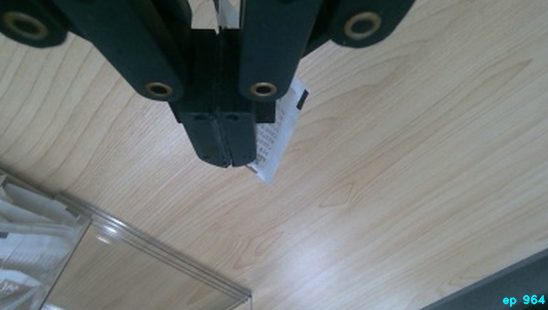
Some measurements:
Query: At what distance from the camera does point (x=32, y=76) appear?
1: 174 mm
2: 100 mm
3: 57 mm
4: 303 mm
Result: 1
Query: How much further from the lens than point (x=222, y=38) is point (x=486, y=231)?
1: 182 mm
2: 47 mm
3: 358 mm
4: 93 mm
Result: 1
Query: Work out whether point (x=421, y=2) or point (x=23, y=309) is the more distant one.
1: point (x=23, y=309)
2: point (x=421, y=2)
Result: 1
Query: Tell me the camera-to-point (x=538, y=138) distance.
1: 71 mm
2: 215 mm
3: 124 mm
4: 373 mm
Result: 2
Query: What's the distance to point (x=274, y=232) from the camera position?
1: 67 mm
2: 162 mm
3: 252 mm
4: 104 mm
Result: 3
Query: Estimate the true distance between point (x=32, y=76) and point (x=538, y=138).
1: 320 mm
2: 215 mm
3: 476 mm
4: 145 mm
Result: 1
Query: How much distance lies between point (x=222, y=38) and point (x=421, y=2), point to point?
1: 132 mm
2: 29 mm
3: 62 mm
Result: 1
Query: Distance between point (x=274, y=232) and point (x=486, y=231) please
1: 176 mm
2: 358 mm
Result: 1
